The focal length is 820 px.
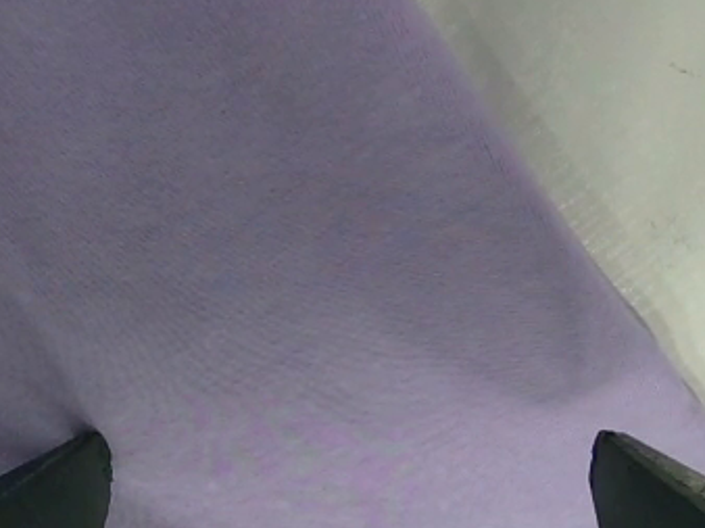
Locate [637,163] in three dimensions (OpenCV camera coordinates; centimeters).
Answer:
(4.7, -1.6, 13.7)

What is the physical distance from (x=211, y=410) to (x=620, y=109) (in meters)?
0.086

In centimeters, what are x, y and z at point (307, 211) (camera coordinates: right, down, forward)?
(-0.7, -0.8, 12.8)

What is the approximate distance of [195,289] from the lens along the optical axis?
0.132 metres

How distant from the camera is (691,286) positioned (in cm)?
15.7

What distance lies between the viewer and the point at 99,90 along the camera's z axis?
11.1 cm

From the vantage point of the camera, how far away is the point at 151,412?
14.4 centimetres

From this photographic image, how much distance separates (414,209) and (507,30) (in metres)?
0.030

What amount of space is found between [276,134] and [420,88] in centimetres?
2.2

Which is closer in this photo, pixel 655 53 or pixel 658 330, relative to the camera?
pixel 655 53

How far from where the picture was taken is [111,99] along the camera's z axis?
0.112m

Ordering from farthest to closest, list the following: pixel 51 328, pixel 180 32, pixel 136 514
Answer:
1. pixel 136 514
2. pixel 51 328
3. pixel 180 32

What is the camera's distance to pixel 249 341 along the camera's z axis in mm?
140

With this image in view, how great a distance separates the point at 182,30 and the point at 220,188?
2.3cm

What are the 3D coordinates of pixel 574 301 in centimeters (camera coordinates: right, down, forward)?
(4.1, 0.7, 15.1)

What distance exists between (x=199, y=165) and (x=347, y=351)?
0.146ft

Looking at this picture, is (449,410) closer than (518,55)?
No

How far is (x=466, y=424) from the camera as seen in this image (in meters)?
0.164

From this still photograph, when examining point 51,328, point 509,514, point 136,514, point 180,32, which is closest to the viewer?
point 180,32

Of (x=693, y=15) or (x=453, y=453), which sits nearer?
(x=693, y=15)

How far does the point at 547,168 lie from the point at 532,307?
2.8 cm

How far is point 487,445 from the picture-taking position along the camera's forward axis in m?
0.170

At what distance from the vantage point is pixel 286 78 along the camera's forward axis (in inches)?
4.56
